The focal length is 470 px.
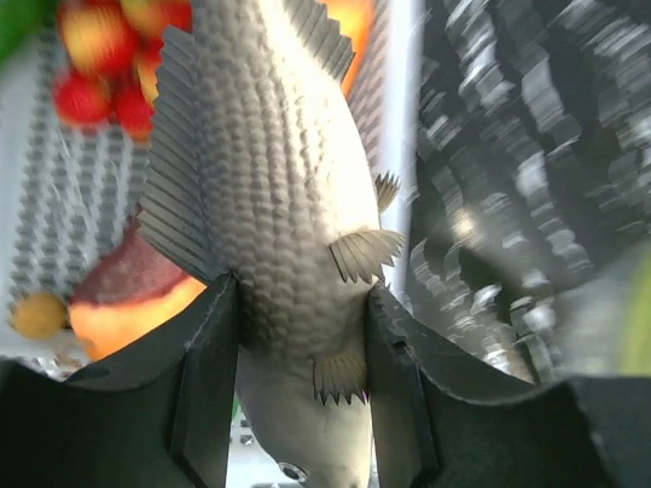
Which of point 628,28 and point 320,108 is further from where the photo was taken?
point 628,28

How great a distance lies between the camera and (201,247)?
0.14 meters

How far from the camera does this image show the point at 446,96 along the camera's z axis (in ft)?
1.20

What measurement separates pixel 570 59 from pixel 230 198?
1.244 feet

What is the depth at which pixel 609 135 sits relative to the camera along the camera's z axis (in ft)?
1.29

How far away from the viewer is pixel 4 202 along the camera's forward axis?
0.953 ft

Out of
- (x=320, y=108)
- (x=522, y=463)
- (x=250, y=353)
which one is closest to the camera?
(x=522, y=463)

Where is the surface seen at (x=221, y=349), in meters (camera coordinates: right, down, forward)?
(-0.020, 0.020, 0.088)

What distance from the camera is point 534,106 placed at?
0.38 m

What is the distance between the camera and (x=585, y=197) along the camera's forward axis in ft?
1.26

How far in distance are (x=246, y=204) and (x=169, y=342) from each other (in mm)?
44

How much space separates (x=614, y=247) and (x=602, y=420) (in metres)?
0.41

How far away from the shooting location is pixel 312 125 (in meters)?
0.12

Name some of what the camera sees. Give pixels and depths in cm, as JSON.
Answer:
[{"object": "fish", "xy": [262, 155], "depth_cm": 11.7}]

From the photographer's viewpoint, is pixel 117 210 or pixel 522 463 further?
pixel 117 210

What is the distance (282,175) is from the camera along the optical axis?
0.12 meters

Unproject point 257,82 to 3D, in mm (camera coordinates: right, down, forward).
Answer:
(-17, -40, 115)

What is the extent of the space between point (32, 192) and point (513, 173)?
349 mm
